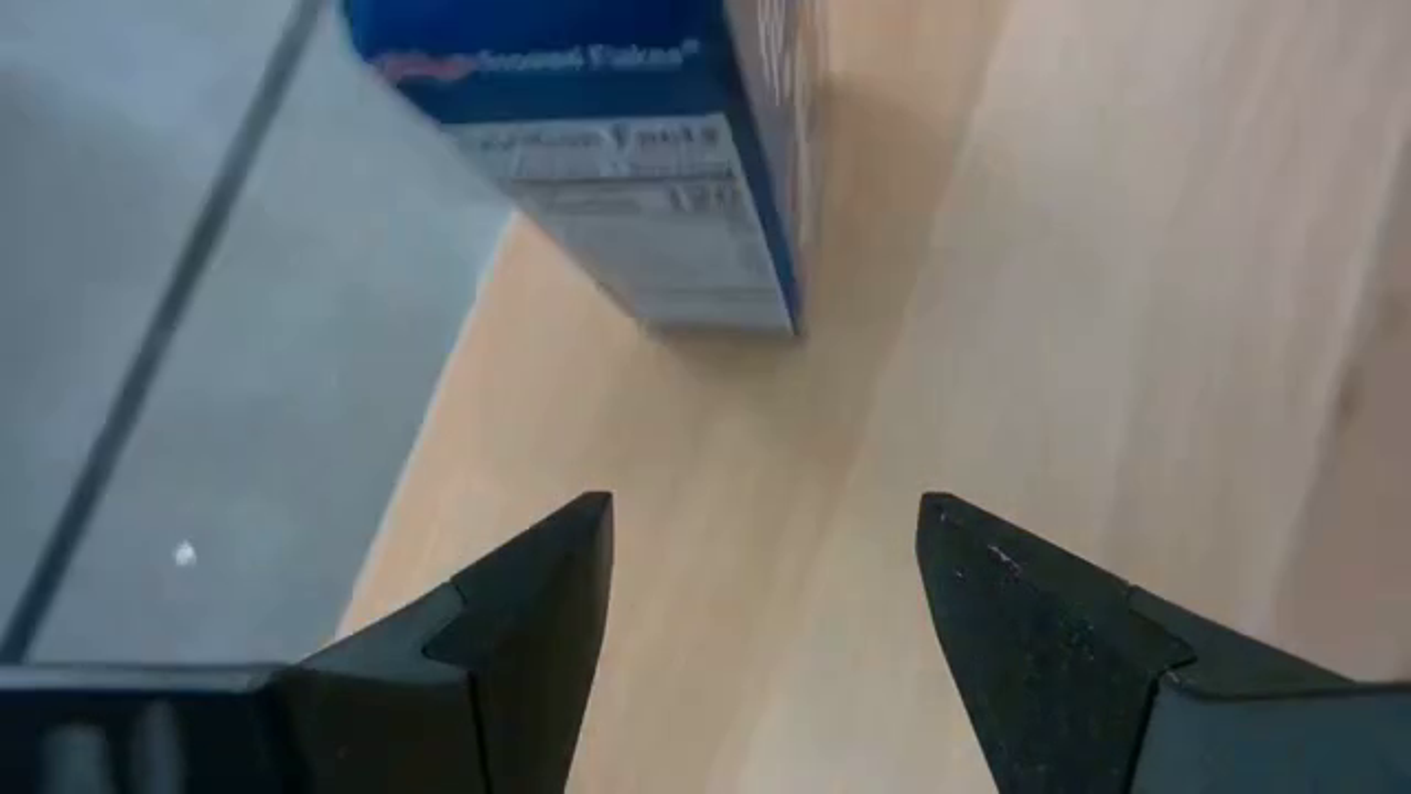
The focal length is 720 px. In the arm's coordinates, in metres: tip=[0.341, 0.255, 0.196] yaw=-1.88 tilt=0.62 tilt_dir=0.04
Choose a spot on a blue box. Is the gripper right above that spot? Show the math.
Blue box: at (702, 208)
Where the gripper would land: (815, 540)
Offset right in the picture ≈ -0.008 m
Offset up in the picture ≈ 0.049 m
Picture right, in the arm's axes = (cos(yaw), sin(yaw)) = (cos(-1.88), sin(-1.88)) = (-0.304, -0.953)
Picture up, in the arm's axes = (-sin(yaw), cos(yaw)) = (0.953, -0.304)
Move = offset right × picture right + offset up × picture up = -0.008 × (-0.304, -0.953) + 0.049 × (0.953, -0.304) = (0.049, -0.007) m
New position = tip + move = (0.341, 0.255) + (0.049, -0.007) = (0.390, 0.248) m
Distance to move = √(0.049² + (-0.007)²) = 0.049 m
Lined up (within 0.02 m)? 0.049 ≥ 0.02, so no
